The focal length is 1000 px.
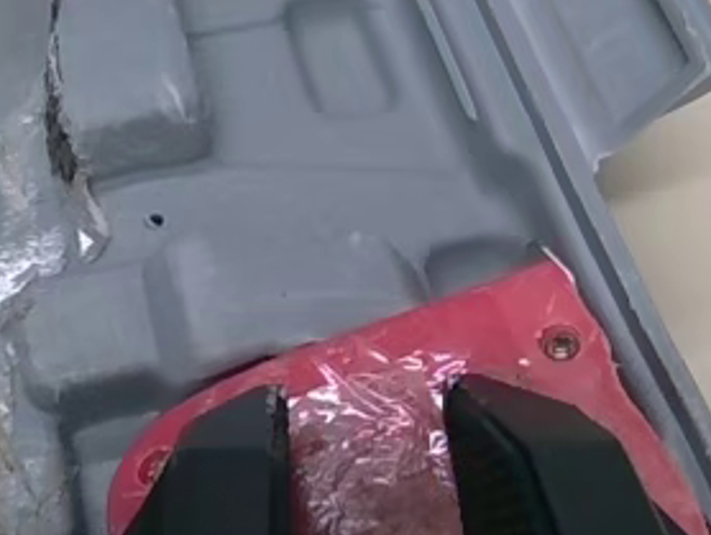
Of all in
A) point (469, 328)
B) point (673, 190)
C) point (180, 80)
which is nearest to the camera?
point (469, 328)

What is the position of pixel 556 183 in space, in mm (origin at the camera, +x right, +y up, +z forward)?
(27, 11, 141)

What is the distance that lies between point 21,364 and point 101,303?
1.3 cm

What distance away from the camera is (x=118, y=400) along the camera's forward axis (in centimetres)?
12.3

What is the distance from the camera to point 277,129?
15.6cm

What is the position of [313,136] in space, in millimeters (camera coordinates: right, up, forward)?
(-7, 20, 155)

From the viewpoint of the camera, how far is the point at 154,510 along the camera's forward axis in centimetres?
7.3

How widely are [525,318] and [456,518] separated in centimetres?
2.5

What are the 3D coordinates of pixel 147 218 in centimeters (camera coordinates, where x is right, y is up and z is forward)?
(-3.0, 0.7, 14.2)

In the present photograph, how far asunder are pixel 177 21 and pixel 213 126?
0.017 m

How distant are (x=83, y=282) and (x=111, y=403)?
0.018 metres

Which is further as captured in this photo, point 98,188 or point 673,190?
point 673,190

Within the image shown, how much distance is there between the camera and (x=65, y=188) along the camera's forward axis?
0.148 meters

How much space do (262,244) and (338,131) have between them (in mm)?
30

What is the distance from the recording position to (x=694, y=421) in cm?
11.6

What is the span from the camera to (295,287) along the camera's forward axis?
0.128 m

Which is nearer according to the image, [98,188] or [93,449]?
[93,449]

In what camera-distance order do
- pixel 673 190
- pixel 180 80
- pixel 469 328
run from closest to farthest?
1. pixel 469 328
2. pixel 180 80
3. pixel 673 190

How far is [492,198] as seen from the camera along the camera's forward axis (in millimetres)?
150

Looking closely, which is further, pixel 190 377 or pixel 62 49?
pixel 62 49

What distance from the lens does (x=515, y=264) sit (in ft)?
0.466

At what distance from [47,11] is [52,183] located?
3.6cm

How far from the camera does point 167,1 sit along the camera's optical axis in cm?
15.1
